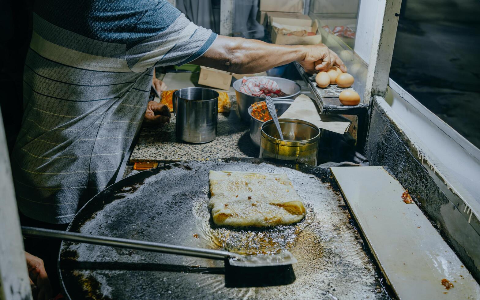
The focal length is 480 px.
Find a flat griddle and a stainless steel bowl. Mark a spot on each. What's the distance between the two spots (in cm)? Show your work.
Flat griddle: pixel (188, 220), depth: about 103.7 cm
Stainless steel bowl: pixel (250, 99), depth: about 166.8 cm
Offset across the image: about 36.1 cm
Depth offset = 166.8 - 103.7 = 63.1 cm
Total distance = sqrt(offset across the image^2 + depth offset^2) = sqrt(36.1^2 + 63.1^2) = 72.7 cm
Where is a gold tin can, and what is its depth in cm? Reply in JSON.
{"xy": [292, 142], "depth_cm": 125.0}
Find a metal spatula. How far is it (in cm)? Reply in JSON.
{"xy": [165, 249], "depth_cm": 87.2}
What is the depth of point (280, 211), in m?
1.04
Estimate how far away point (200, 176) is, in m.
1.20
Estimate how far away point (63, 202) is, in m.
1.32
